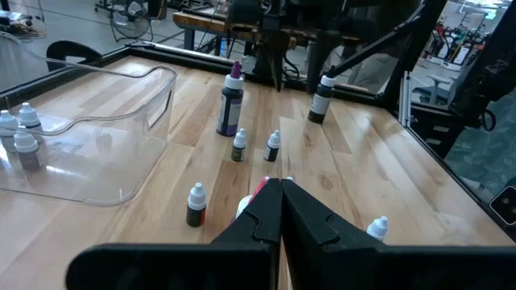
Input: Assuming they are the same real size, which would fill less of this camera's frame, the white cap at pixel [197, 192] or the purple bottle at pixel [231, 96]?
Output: the purple bottle
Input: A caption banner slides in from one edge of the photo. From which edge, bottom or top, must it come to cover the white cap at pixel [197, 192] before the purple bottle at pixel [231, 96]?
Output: bottom
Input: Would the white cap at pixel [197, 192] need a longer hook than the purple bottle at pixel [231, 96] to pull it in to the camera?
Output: no
